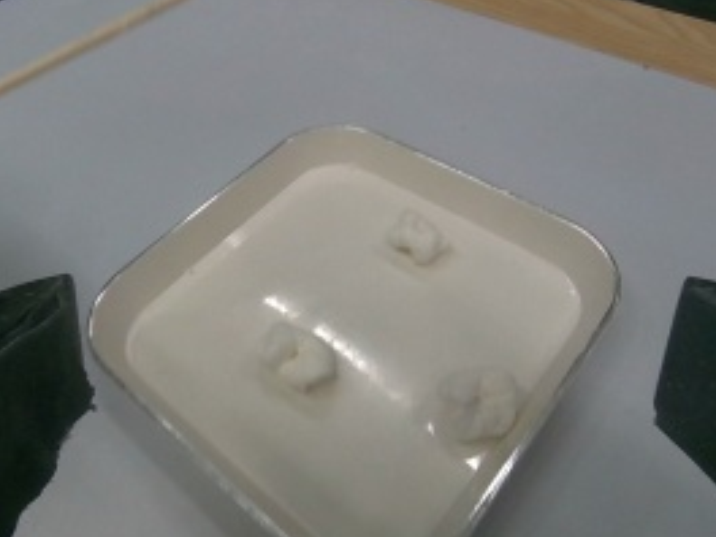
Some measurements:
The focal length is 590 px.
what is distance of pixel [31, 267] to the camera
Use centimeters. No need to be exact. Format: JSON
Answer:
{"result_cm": 25}
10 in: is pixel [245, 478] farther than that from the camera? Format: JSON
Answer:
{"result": false}
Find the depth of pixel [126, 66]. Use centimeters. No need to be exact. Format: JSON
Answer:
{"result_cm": 34}
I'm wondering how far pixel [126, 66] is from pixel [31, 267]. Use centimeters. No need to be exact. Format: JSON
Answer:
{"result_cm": 15}
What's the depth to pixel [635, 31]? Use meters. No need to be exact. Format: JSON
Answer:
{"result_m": 0.37}
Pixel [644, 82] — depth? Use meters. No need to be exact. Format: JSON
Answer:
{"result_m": 0.31}
